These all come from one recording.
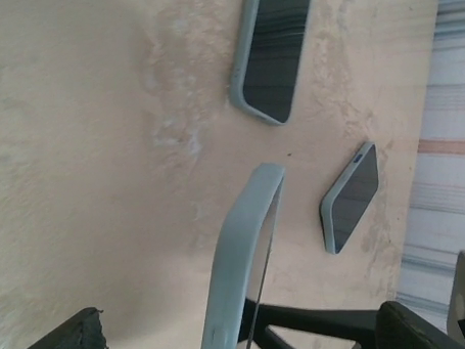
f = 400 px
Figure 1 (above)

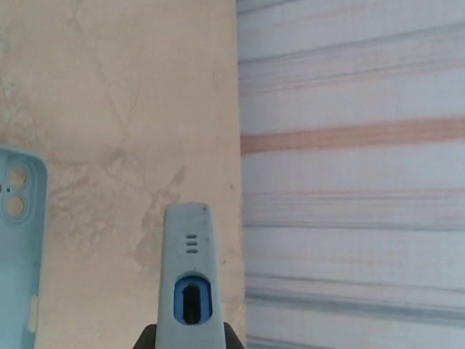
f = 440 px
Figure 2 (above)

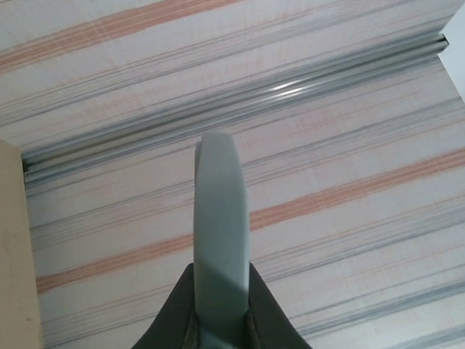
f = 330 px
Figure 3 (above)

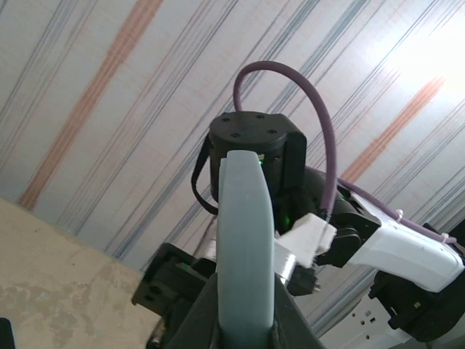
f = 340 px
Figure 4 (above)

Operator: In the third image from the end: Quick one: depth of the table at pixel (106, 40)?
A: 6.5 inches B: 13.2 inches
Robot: B: 13.2 inches
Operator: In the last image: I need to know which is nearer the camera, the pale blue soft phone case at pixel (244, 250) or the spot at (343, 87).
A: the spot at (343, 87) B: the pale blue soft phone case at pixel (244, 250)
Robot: B: the pale blue soft phone case at pixel (244, 250)
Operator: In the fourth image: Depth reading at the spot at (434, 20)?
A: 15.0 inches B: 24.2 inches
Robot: B: 24.2 inches
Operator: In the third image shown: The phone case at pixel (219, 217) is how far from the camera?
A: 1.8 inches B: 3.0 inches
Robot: B: 3.0 inches
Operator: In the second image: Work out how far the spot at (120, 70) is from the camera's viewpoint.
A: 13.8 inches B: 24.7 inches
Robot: A: 13.8 inches
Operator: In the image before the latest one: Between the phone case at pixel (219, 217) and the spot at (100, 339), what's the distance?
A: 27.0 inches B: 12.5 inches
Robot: A: 27.0 inches
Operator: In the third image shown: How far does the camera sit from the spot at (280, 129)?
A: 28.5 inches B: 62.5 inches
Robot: A: 28.5 inches
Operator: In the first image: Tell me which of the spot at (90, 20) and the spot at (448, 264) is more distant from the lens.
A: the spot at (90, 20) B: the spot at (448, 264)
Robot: B: the spot at (448, 264)
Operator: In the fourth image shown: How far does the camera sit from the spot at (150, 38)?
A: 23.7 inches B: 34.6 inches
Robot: A: 23.7 inches
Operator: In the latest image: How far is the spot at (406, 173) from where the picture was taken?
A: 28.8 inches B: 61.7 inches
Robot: A: 28.8 inches
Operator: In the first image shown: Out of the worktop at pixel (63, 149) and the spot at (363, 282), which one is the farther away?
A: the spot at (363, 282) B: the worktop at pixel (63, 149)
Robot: A: the spot at (363, 282)
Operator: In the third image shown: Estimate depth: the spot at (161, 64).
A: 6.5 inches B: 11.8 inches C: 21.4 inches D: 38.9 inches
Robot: C: 21.4 inches
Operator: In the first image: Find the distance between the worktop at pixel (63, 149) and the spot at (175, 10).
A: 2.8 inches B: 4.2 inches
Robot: B: 4.2 inches
